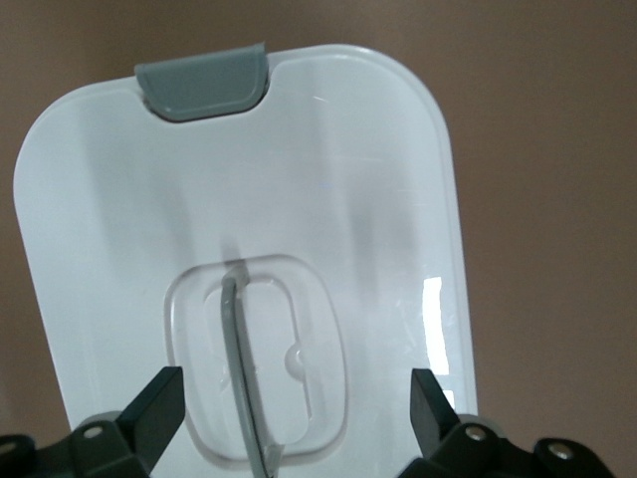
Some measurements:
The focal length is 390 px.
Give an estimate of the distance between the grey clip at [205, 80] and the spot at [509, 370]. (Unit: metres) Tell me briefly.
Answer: Looks like 0.36 m.
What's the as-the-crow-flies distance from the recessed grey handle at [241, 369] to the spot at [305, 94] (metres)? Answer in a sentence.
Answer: It's about 0.15 m.
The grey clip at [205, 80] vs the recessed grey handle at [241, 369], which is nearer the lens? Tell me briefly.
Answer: Looks like the grey clip.
